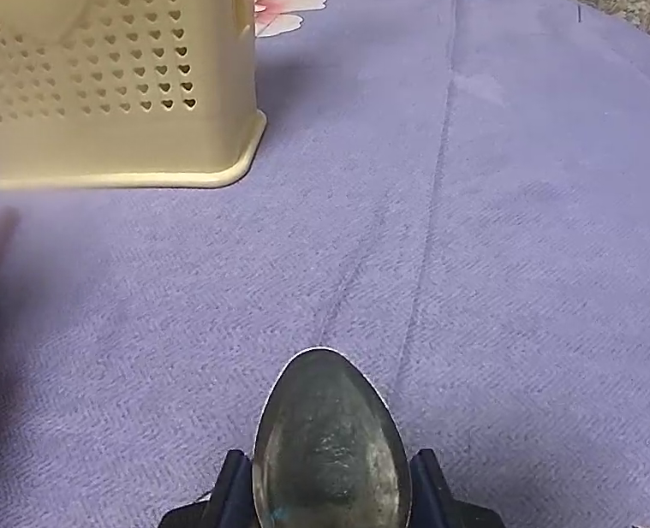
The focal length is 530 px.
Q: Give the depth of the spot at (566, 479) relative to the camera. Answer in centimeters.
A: 11.9
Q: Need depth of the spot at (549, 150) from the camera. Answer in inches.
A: 9.0
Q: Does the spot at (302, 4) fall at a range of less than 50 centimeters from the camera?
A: Yes
